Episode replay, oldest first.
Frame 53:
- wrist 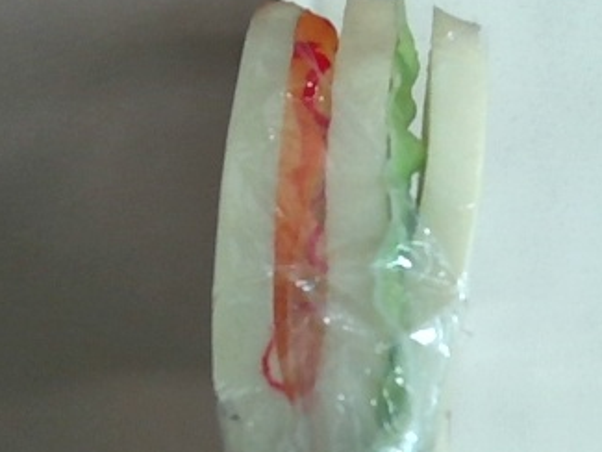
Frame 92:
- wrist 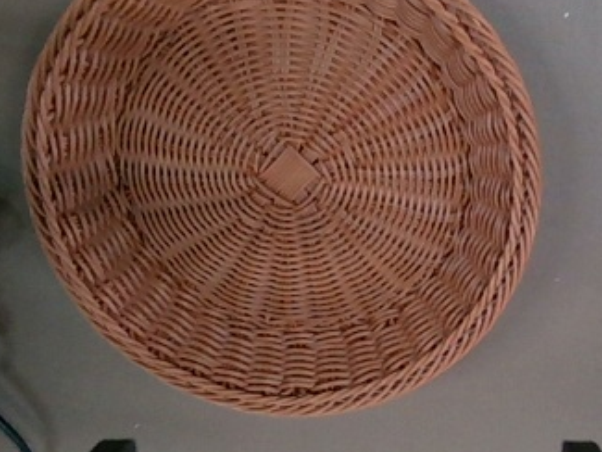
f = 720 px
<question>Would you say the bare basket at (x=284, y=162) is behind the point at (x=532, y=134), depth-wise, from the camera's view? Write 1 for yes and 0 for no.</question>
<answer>1</answer>
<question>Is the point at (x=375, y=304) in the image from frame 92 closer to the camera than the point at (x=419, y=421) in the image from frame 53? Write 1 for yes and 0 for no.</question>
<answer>0</answer>
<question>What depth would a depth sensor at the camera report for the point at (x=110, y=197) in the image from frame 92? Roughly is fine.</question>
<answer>0.47 metres</answer>
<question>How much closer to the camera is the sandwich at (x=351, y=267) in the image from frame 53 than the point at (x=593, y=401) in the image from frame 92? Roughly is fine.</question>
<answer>0.37 metres</answer>
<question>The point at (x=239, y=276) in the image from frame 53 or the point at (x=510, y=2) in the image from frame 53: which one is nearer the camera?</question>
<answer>The point at (x=239, y=276) in the image from frame 53</answer>
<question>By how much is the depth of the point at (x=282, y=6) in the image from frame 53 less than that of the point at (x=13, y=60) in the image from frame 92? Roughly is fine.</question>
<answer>0.33 metres</answer>
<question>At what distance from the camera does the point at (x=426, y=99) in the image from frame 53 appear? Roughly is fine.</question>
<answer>0.13 metres</answer>
